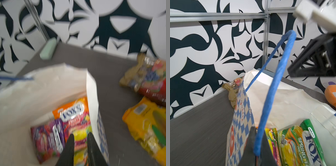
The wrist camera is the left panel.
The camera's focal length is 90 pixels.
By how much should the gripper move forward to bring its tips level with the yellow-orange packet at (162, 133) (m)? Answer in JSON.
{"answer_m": 0.119}
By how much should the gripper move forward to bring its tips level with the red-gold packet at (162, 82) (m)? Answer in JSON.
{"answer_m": 0.241}
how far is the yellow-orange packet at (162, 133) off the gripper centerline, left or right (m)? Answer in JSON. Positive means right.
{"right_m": 0.243}
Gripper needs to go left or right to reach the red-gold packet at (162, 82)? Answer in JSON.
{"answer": "right"}
